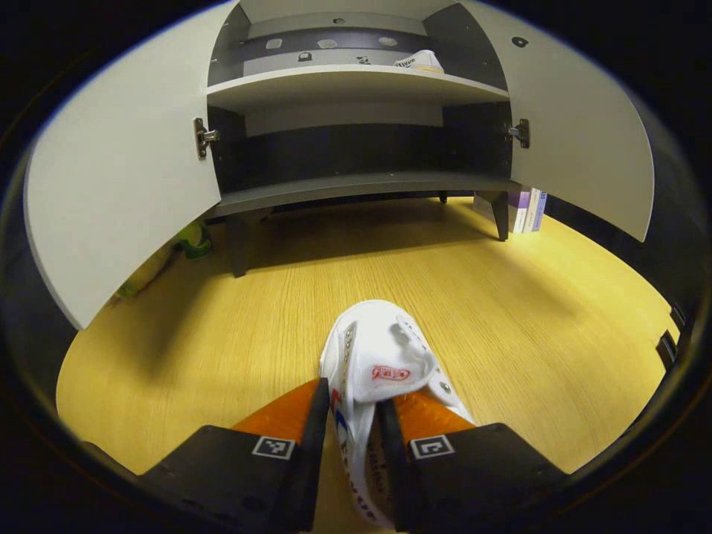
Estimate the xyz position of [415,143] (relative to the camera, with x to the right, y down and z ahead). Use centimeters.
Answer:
(14.8, -34.5, 49.8)

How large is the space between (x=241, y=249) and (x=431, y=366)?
314mm

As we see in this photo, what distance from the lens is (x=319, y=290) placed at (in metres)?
0.301

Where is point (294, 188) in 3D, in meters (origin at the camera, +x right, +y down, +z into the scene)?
(-0.077, -0.113, 0.279)

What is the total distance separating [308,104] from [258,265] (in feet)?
1.340

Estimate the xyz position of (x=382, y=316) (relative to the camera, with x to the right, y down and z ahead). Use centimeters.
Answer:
(2.1, 4.5, 18.5)

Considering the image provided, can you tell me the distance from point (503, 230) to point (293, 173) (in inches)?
15.96

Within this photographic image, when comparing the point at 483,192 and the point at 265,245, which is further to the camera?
the point at 265,245

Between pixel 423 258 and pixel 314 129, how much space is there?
404mm

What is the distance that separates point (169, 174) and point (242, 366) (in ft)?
0.744

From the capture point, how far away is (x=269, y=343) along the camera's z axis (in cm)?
22.8

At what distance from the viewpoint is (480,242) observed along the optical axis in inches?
15.09

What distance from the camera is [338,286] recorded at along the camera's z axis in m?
0.305

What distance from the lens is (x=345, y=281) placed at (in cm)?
31.3

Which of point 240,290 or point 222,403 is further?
point 240,290

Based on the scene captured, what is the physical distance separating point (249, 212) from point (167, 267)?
10.41 inches

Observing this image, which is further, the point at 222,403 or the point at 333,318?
the point at 333,318

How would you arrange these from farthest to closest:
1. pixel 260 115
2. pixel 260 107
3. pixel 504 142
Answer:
pixel 260 115 > pixel 260 107 > pixel 504 142

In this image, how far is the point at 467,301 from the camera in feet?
0.850

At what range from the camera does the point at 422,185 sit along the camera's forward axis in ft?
0.928

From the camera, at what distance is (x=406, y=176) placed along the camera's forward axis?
1.024 ft

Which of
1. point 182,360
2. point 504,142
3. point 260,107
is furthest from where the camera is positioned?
point 260,107

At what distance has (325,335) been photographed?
9.24 inches
